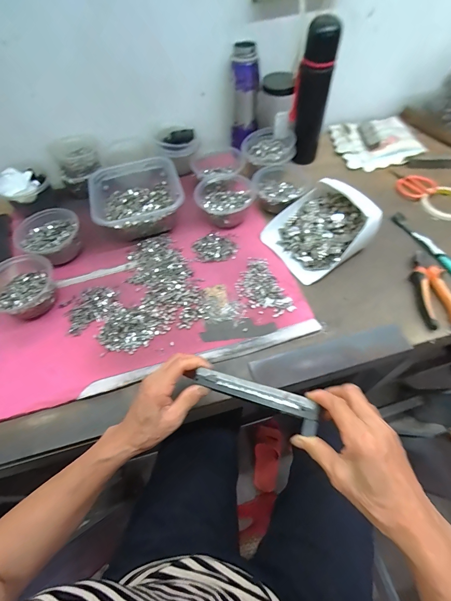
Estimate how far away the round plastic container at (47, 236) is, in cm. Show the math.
Endpoints: (13, 236), (80, 236)
Physical span ≈ 13.2 cm
Apparent span = 80 − 13 = 67 px
Focal length ≈ 300 px
Distance from the camera = focal length × physical span / apparent span = 300 × 13.2 / 67 = 59.1 cm
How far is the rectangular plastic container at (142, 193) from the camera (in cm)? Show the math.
Endpoints: (88, 198), (184, 198)
Physical span ≈ 19.9 cm
Apparent span = 184 − 88 = 96 px
Distance from the camera = focal length × physical span / apparent span = 300 × 19.9 / 96 = 62.2 cm
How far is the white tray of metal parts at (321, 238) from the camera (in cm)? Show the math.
Endpoints: (283, 262), (365, 195)
Physical span ≈ 19.6 cm
Apparent span = √((365 − 283)² + (262 − 195)²) = 106 px
Distance from the camera = focal length × physical span / apparent span = 300 × 19.6 / 106 = 55.5 cm
